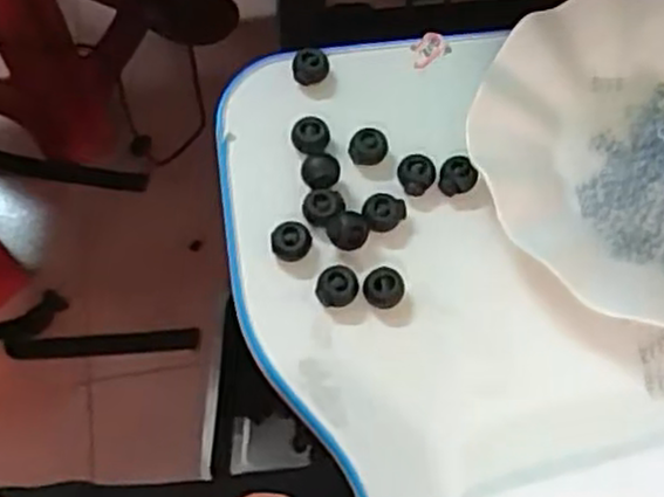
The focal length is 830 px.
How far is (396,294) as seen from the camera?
1.196ft

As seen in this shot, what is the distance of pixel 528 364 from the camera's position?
14.32 inches

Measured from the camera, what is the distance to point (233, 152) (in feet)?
1.32

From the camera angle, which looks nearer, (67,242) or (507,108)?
(507,108)

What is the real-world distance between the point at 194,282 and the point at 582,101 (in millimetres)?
729

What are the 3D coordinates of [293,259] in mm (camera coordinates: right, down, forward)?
(-16, 4, 373)

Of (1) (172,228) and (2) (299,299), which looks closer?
(2) (299,299)

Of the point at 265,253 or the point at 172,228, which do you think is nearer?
the point at 265,253

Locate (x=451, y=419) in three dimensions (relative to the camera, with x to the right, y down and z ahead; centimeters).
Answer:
(5.1, 7.1, 35.3)

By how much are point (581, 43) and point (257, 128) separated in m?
0.17

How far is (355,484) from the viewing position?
1.133 ft

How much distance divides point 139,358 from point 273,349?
700mm

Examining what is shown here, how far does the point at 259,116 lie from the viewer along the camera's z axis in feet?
1.32

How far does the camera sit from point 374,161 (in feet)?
1.30

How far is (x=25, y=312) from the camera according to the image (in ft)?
3.40

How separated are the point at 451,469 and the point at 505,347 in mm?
57

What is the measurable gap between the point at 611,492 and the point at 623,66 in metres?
0.21

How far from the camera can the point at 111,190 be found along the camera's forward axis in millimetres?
1106

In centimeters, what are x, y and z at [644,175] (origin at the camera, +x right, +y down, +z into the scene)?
(15.1, -3.5, 38.8)

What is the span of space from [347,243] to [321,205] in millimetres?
22

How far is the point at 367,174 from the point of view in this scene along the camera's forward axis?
39.6cm
